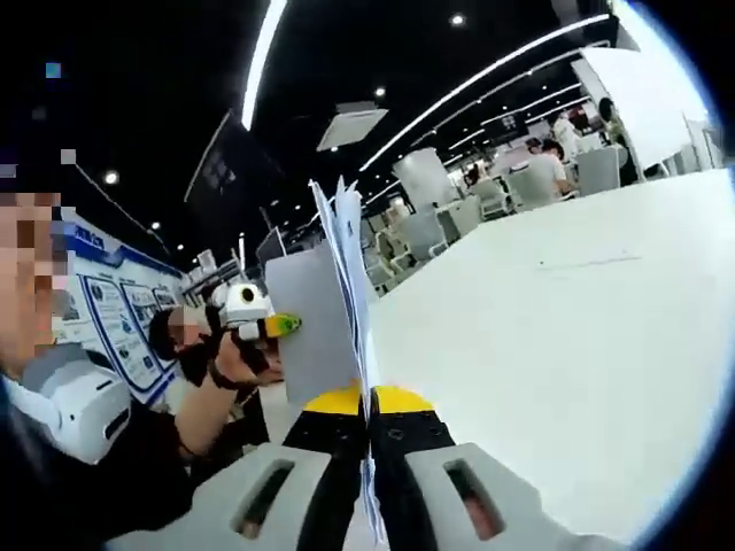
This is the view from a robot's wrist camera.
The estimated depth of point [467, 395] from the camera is 9.6 in.
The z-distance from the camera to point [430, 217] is 97.4 in.
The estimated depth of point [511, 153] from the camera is 90.6 in.
